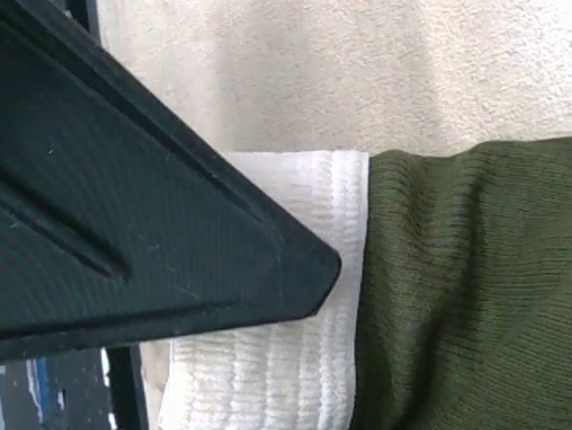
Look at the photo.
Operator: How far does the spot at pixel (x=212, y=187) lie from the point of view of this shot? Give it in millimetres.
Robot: ~110 millimetres.
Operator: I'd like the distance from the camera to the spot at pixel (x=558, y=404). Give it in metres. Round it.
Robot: ~0.11 metres.
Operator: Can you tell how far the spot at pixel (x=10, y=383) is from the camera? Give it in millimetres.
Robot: ~346 millimetres.
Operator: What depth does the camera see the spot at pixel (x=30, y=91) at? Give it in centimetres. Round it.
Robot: ~10 centimetres.
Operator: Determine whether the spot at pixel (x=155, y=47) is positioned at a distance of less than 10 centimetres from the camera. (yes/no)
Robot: No.
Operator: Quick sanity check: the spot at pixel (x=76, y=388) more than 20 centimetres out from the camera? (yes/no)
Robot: Yes.
